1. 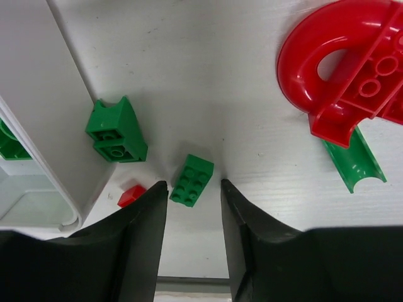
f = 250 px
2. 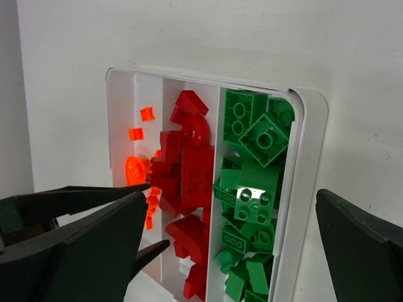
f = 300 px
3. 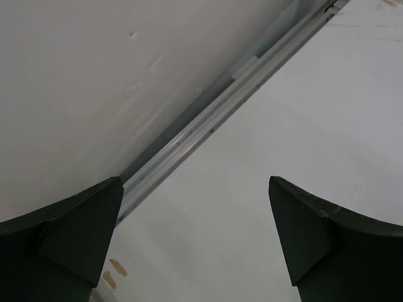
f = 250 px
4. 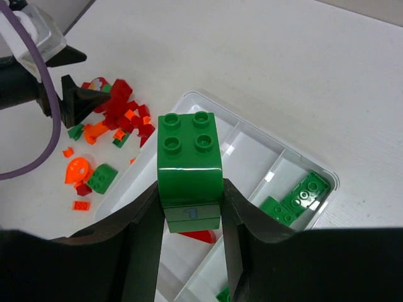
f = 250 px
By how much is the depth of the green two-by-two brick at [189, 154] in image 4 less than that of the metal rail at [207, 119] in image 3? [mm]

299 millimetres

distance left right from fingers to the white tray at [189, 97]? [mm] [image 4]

left by 16 millimetres

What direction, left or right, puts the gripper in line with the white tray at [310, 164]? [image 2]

right

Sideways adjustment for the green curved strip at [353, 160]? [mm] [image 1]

right by 75 millimetres

